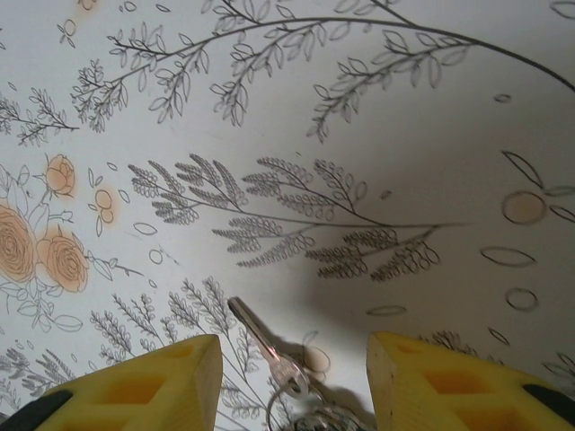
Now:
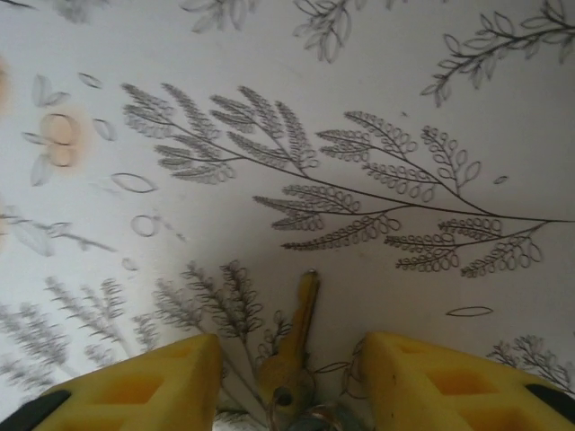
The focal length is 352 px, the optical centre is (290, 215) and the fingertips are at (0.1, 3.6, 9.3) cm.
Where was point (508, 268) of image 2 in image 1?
[411, 270]
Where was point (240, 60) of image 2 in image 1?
[186, 136]
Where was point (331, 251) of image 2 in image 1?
[270, 266]
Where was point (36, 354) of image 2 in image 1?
[117, 344]
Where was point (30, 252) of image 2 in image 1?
[103, 279]
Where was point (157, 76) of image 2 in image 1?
[145, 157]
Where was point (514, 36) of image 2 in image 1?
[368, 73]
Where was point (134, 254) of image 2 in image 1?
[154, 276]
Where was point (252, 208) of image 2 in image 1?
[213, 238]
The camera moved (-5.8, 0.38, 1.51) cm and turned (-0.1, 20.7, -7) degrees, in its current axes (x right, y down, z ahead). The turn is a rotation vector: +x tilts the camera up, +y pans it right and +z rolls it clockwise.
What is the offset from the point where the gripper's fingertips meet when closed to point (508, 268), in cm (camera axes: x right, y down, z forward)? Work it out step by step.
Match in image 1: (411, 270)
Lens distortion: small
Without the rotation = (411, 270) rotated by (0.1, -20.7, 7) degrees = (273, 273)
Disparity in x = 273 - 508 = -235 px
Pixels from centre = 273 - 290 = -17 px
Depth = (focal length * move right - pixels from centre * move ahead) / disparity = (352 * (-5.8) - (-17) * 1.51) / (-235) = (-2041.6 - (-25.67)) / (-235) = -2015.93 / (-235) = 8.6 cm
Right of the camera = (x - centre x) * depth / focal length = (508 - 290) * 8.6 / 352 = 5.3 cm
Down from the camera = (y - centre y) * depth / focal length = (268 - 215) * 8.6 / 352 = 1.3 cm
Offset = (right, down, depth) - fingertips = (5.3, 1.3, 8.6) - (0.1, 3.6, 9.3) = (5.2, -2.3, -0.7) cm
If I closed now, would that point be between the fingertips? no
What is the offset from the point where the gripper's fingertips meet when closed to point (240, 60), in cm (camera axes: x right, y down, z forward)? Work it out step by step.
Match in image 1: (186, 136)
Lens distortion: small
Without the rotation = (186, 136) rotated by (0.1, -20.7, 7) degrees = (37, 96)
Disparity in x = 37 - 240 = -203 px
Pixels from centre = 37 - 290 = -253 px
Depth = (focal length * move right - pixels from centre * move ahead) / disparity = (352 * (-5.8) - (-253) * 1.51) / (-203) = (-2041.6 - (-382.03)) / (-203) = -1659.57 / (-203) = 8.2 cm
Right of the camera = (x - centre x) * depth / focal length = (240 - 290) * 8.2 / 352 = -1.2 cm
Down from the camera = (y - centre y) * depth / focal length = (60 - 215) * 8.2 / 352 = -3.6 cm
Offset = (right, down, depth) - fingertips = (-1.2, -3.6, 8.2) - (0.1, 3.6, 9.3) = (-1.3, -7.2, -1.1) cm
If I closed now, would that point be between the fingertips? no
